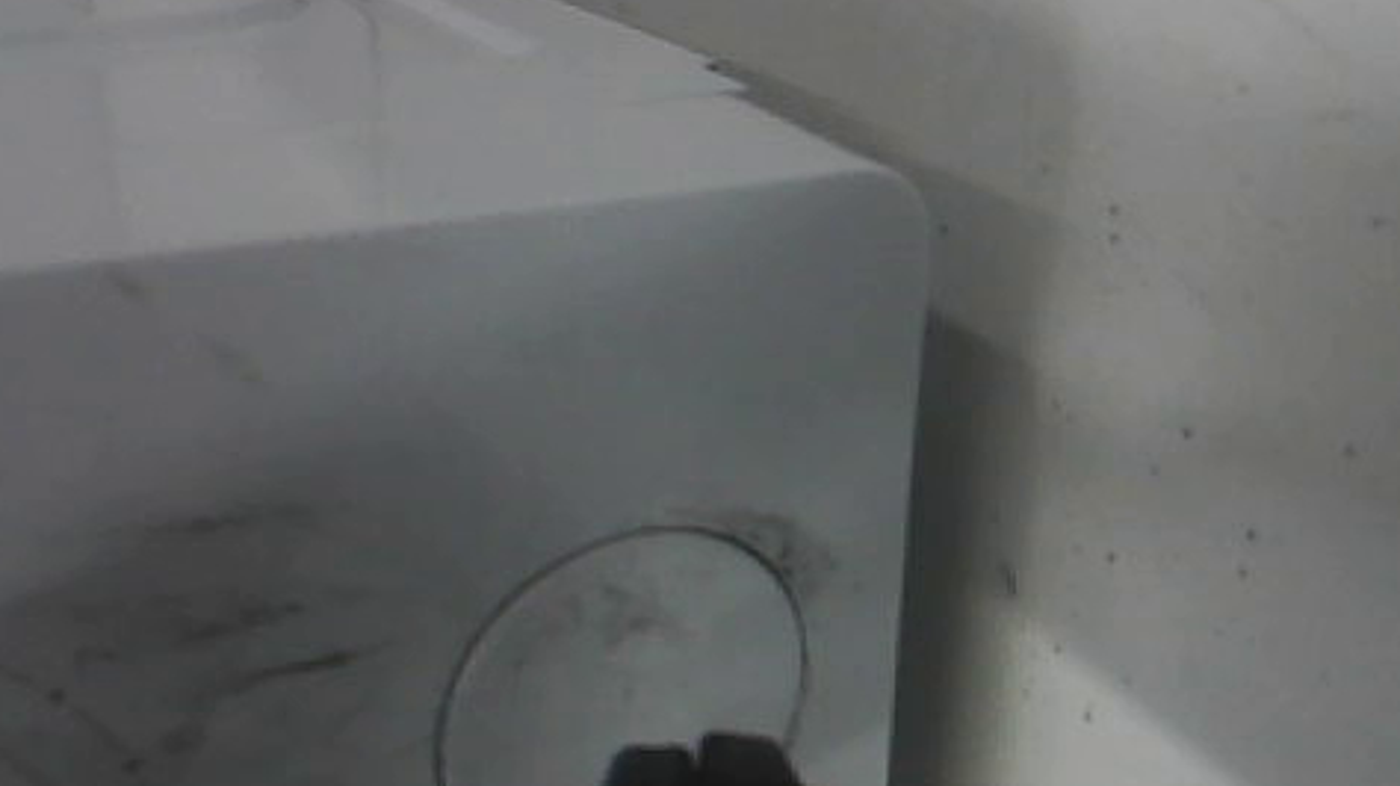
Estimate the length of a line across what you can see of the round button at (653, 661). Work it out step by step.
True size ≈ 3.6 cm
Edges: (435, 784), (790, 585)
Size in the image = √((790 - 435)² + (784 - 585)²) = 407 px
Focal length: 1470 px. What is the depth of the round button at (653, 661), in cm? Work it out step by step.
Depth = focal length × true size / size in the image = 1470 × 3.6 / 407 = 13.0 cm
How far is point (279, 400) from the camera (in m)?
0.108
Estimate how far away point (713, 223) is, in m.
0.120
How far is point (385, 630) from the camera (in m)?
0.119
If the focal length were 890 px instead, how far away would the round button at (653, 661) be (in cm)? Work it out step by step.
Depth = focal length × true size / size in the image = 890 × 3.6 / 407 = 7.9 cm
